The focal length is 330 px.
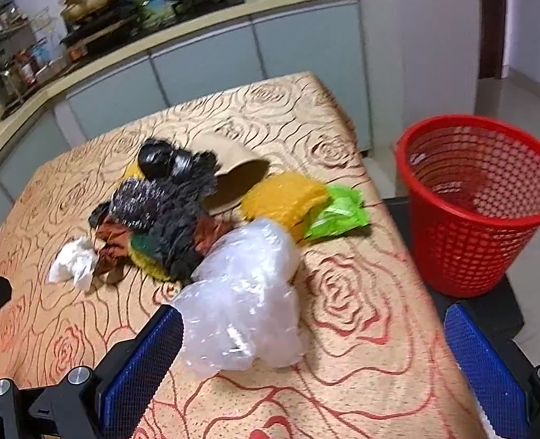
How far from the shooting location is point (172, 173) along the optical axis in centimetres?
30.7

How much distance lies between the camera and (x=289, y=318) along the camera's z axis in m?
0.177

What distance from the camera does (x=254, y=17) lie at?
3.040ft

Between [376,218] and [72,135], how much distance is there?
4.013ft

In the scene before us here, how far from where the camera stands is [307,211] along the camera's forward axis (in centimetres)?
24.9

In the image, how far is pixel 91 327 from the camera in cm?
26.2

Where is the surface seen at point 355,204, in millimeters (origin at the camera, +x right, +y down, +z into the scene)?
(70, -12, 261)

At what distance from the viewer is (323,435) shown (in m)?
0.161

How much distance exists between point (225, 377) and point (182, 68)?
1.047m

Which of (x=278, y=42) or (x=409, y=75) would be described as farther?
(x=278, y=42)

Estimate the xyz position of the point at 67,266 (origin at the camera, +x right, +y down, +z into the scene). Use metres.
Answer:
(-0.218, 0.049, 0.297)

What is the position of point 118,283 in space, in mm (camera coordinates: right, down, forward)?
(-152, 63, 294)

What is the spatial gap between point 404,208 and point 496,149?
192 mm

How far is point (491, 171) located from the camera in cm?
37.6

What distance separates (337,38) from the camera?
100.9 centimetres

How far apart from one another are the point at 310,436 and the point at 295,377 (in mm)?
42

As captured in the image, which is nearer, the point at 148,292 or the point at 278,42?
the point at 148,292

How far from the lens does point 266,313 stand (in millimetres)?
171

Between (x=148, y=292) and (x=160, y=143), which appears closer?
(x=148, y=292)

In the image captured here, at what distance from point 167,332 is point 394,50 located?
1011mm

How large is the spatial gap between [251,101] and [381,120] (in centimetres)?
80.5

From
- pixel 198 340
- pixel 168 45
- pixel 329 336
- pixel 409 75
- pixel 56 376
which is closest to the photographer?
pixel 198 340

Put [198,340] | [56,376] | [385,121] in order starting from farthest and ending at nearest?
1. [385,121]
2. [56,376]
3. [198,340]
